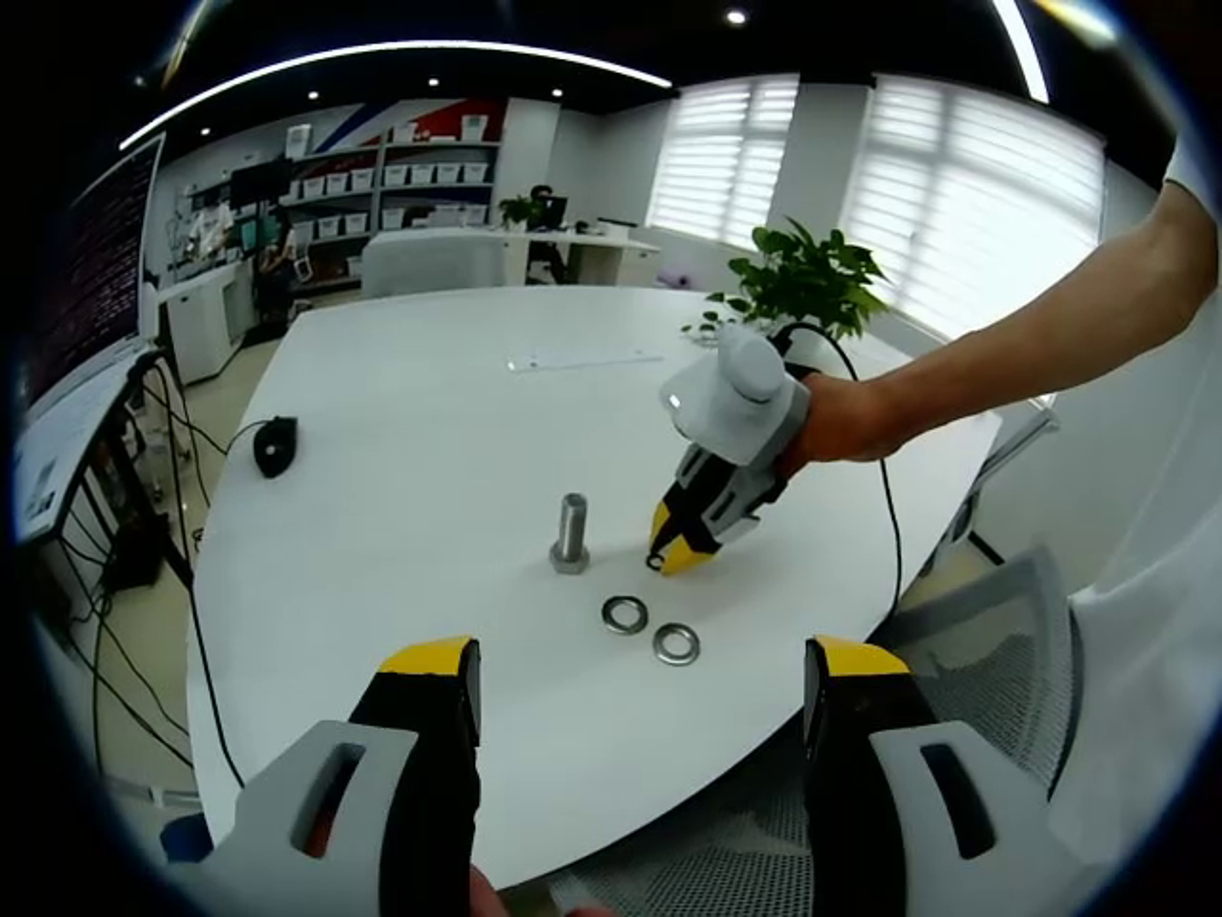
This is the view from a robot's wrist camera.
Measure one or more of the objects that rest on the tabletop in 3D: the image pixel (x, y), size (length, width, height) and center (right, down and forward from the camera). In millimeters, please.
- silver metal bolt: [568, 553], [28, 16, 67], [-32, 62, 308] mm

